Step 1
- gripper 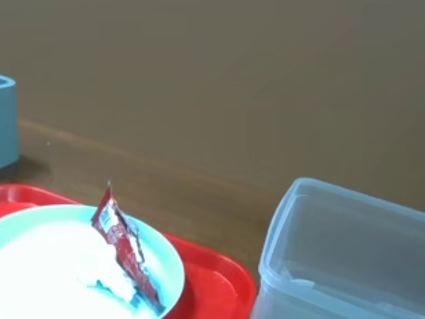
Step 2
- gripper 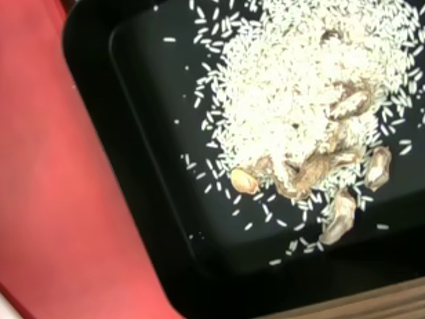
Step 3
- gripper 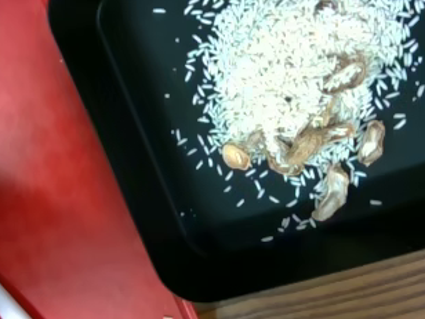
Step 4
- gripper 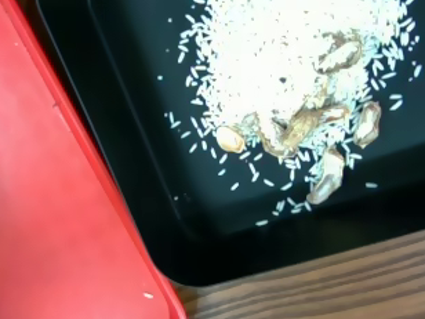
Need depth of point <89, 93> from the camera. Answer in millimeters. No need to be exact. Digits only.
228
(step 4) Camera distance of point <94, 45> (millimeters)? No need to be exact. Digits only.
244
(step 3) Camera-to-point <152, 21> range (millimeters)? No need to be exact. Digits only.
247
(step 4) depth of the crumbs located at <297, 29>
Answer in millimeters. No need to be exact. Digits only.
230
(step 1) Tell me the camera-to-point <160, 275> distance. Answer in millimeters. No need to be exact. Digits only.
395
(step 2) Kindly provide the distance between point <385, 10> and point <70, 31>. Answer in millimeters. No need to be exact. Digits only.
158
